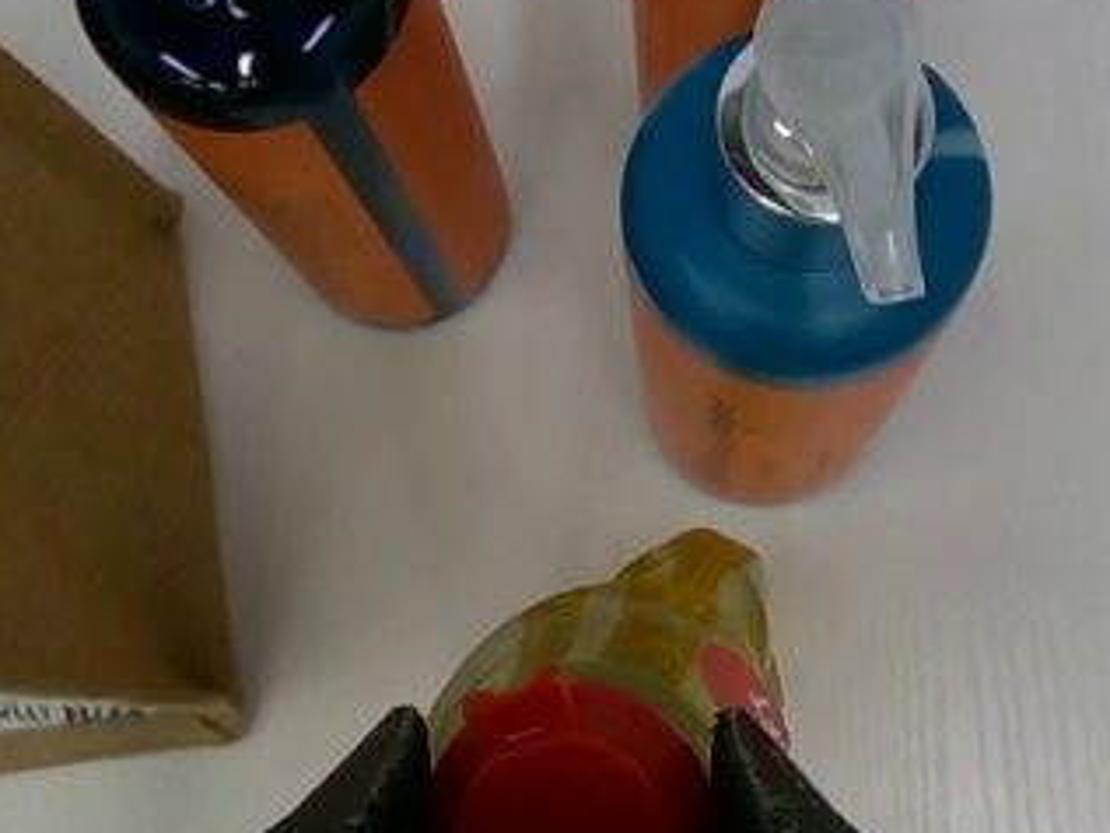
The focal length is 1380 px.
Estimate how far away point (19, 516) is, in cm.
27.0
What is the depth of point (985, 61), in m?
0.346
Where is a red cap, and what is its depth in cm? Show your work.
Location: (572, 789)
Endpoints: (435, 822), (705, 822)
Apparent size = 705 - 435 = 270 px
Actual size ≈ 2.6 cm
Depth = focal length × actual size / apparent size = 1380 × 2.6 / 270 = 13.3 cm
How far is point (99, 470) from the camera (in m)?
0.310
